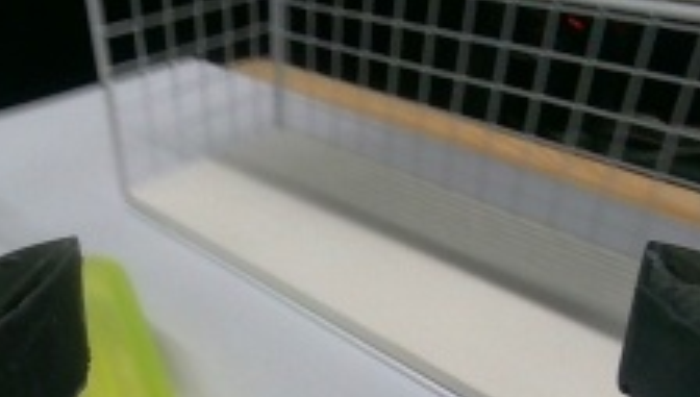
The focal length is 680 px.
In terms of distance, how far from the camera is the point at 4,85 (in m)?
1.01

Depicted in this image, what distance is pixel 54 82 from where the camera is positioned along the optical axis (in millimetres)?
1068

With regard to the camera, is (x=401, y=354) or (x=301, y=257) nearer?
(x=401, y=354)

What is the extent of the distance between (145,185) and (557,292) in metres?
0.28

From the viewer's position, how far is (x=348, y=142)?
0.55 metres

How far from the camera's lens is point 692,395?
0.08 metres

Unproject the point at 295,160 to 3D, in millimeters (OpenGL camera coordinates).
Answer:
(-42, 27, -509)

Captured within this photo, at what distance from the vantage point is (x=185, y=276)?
1.316 feet

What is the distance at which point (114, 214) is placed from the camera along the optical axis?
461 mm

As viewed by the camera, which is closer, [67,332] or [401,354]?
[67,332]

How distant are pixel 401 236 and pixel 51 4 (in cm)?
83.8

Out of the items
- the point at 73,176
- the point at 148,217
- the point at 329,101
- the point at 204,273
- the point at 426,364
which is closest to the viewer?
the point at 426,364

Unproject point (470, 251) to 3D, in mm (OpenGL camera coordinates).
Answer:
(70, -32, -409)

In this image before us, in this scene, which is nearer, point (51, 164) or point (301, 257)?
point (301, 257)

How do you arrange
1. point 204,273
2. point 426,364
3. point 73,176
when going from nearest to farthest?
point 426,364
point 204,273
point 73,176

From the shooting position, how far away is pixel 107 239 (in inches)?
17.02

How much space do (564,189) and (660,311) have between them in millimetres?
411

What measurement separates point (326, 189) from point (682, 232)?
0.23 metres

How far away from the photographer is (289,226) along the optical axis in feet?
1.41

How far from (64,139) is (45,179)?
3.08 inches

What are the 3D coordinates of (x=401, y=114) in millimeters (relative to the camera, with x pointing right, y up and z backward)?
(43, 73, -606)

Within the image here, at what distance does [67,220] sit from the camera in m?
0.45

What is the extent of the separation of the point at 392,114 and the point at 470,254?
228 mm
